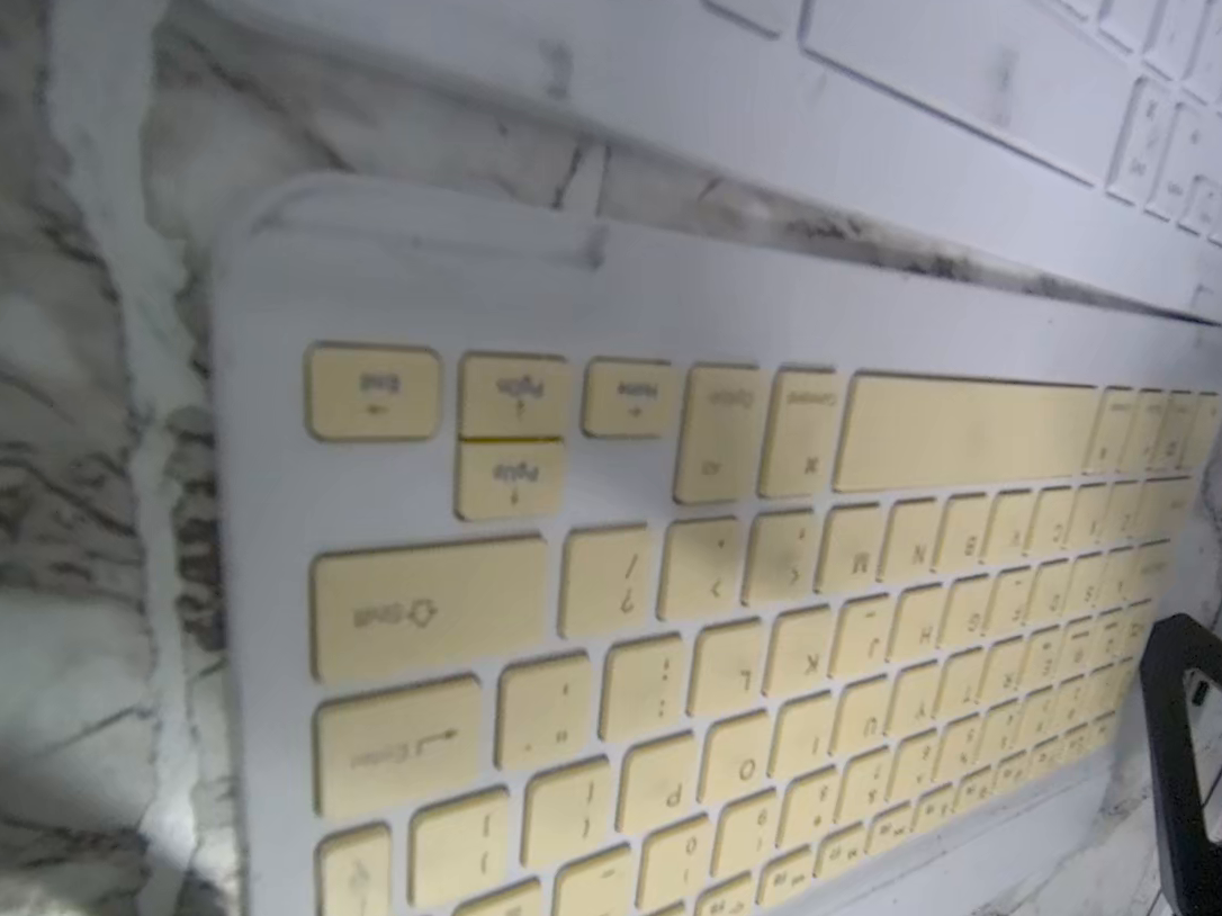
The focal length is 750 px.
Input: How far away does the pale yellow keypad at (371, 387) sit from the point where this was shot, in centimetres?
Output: Approximately 8.0 cm.
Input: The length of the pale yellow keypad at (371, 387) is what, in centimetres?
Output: 1.4 cm.
